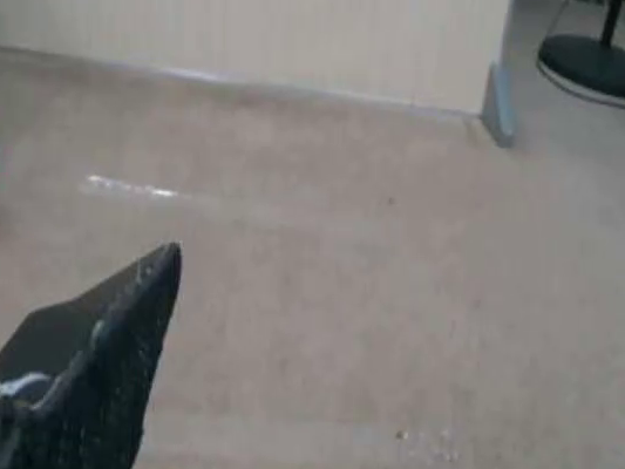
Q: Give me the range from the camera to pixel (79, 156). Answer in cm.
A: 100.3 centimeters
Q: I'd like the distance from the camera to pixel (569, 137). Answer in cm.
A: 138.6 centimeters
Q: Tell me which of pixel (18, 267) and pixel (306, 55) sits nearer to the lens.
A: Pixel (18, 267)
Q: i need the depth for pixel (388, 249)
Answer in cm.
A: 92.6 centimeters
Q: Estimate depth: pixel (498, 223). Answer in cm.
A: 103.3 centimeters
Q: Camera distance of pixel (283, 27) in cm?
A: 128.9 centimeters
